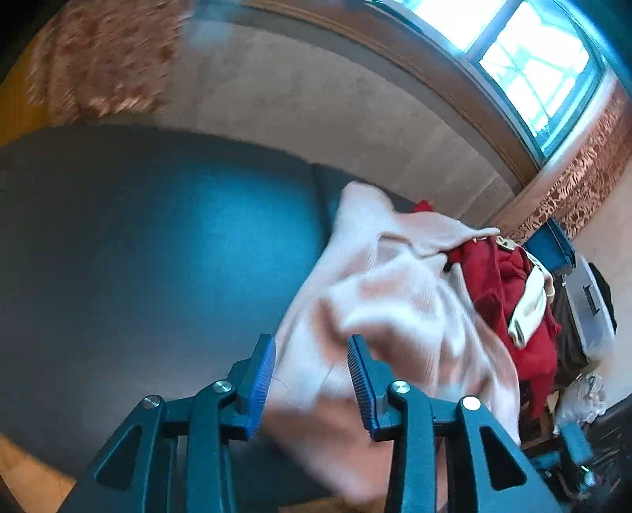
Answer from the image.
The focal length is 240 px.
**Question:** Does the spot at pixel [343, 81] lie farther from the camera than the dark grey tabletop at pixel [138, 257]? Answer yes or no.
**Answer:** Yes

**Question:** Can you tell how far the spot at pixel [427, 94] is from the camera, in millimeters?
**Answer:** 537 mm

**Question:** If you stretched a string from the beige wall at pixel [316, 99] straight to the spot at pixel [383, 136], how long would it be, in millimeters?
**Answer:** 243 mm

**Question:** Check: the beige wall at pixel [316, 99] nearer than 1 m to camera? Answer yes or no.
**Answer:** Yes

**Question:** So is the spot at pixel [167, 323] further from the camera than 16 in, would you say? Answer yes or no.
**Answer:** No

